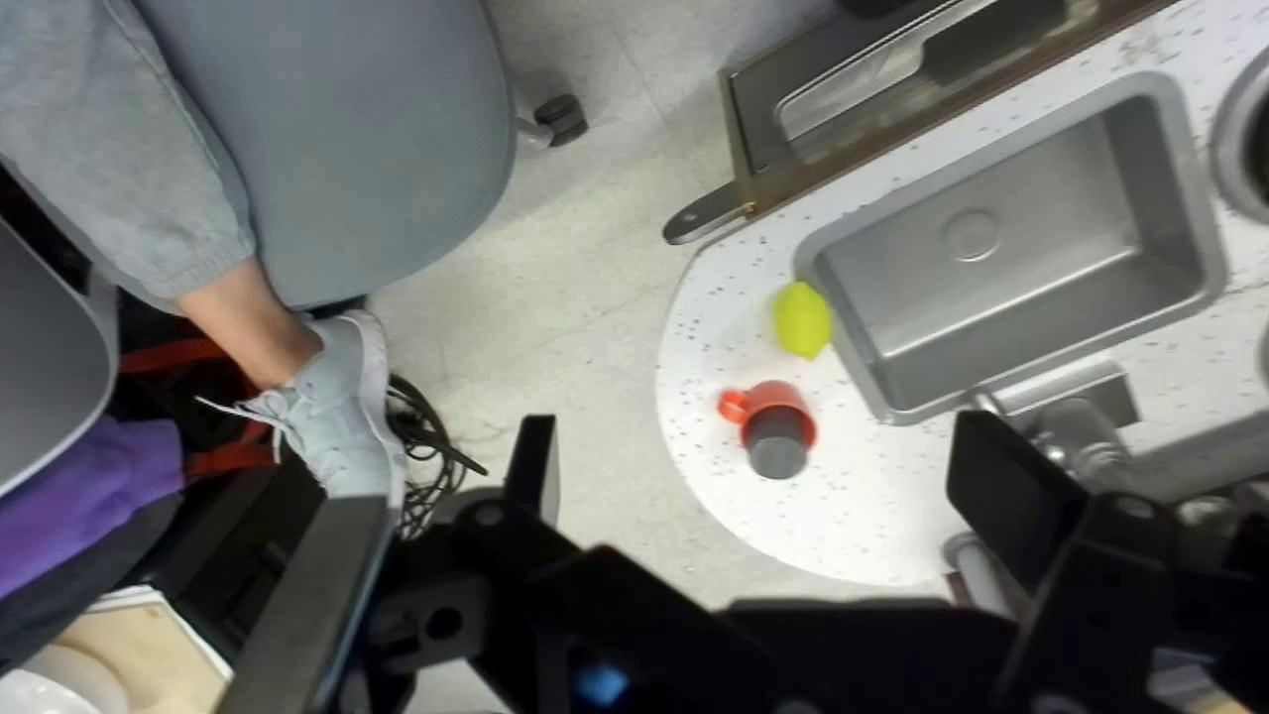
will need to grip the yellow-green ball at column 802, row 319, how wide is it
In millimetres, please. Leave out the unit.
49

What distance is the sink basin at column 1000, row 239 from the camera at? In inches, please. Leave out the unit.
22.3

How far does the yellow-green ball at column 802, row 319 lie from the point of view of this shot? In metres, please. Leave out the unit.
0.504

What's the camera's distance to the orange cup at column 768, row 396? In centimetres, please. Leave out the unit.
56.6

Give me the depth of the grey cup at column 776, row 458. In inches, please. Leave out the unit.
20.6

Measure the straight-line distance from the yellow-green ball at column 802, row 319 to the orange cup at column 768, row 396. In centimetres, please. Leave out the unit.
8.5

